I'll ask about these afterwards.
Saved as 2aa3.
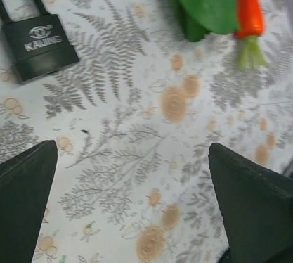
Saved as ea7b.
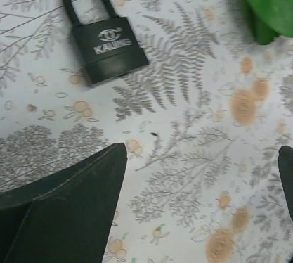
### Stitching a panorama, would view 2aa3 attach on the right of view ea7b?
Yes.

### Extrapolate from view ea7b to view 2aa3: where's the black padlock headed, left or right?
Left.

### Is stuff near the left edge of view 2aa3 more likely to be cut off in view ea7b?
No.

